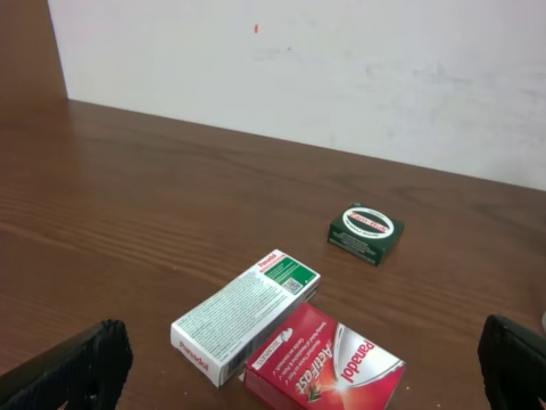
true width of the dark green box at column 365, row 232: 6.4 centimeters
